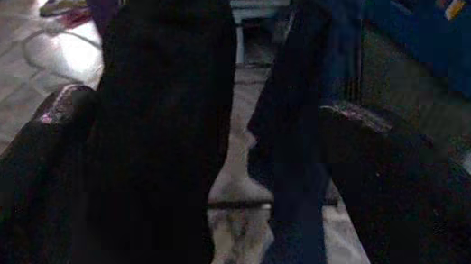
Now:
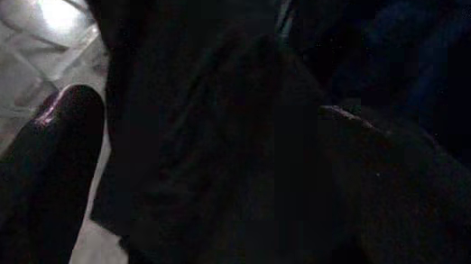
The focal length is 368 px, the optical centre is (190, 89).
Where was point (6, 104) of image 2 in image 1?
hidden
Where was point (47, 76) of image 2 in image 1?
hidden
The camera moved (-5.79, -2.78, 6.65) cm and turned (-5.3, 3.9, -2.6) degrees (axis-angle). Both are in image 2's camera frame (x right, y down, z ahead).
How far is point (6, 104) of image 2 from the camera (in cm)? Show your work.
Same point in image 1: hidden, so can't triangulate
Depth ≈ 100.2 cm
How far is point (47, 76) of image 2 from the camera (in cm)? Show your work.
Same point in image 1: hidden, so can't triangulate
Depth ≈ 94.4 cm
